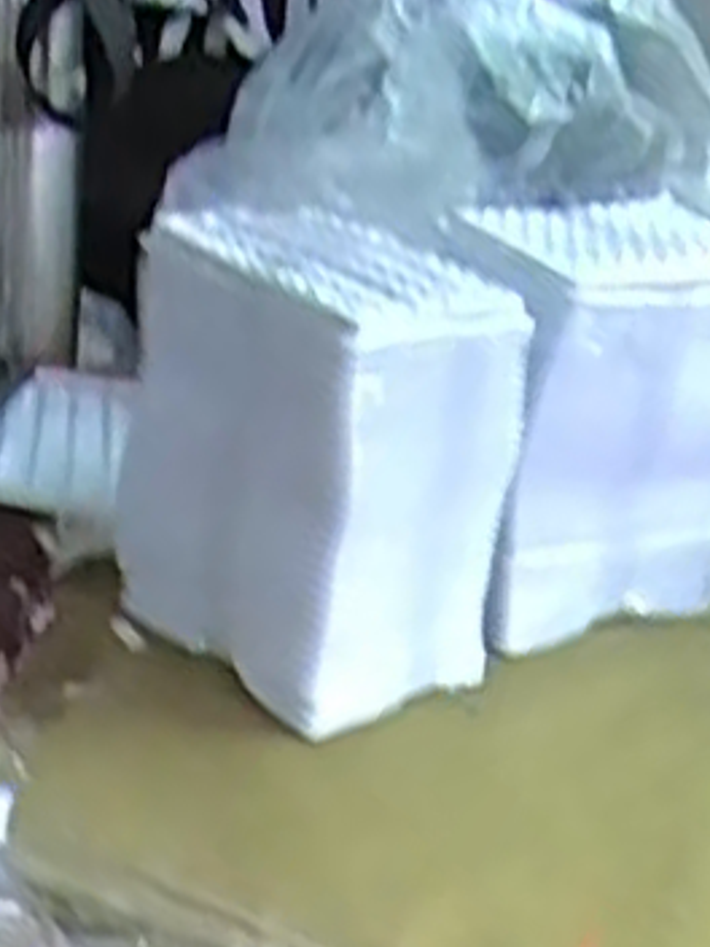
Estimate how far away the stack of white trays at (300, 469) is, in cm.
67.8
